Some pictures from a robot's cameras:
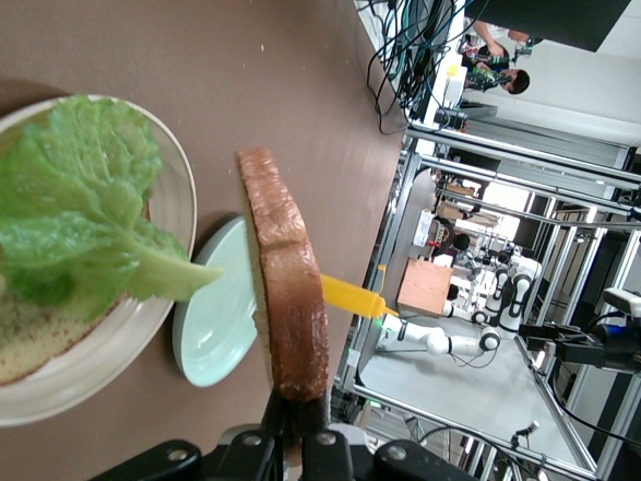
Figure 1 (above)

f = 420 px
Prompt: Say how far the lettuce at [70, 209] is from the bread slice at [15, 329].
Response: 3.0in

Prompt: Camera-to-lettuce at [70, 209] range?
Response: 8.7in

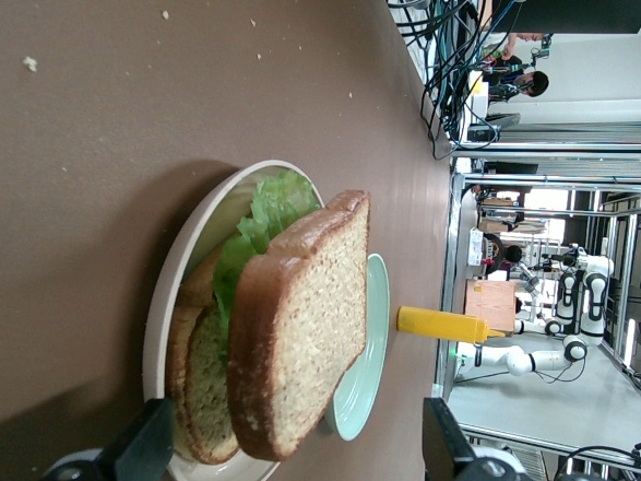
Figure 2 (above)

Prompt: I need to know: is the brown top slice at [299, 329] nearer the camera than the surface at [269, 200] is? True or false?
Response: True

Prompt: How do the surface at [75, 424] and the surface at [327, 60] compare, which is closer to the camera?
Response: The surface at [75, 424]

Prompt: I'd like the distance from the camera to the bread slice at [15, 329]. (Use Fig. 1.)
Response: 9.1in

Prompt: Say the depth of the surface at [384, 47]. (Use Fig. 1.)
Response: 33.1in

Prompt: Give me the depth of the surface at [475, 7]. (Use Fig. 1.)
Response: 35.3in

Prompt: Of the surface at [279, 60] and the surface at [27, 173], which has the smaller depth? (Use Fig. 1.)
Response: The surface at [27, 173]

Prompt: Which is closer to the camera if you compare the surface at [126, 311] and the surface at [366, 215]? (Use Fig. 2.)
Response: The surface at [126, 311]

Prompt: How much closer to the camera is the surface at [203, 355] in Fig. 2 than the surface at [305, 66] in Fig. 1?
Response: 13.1in

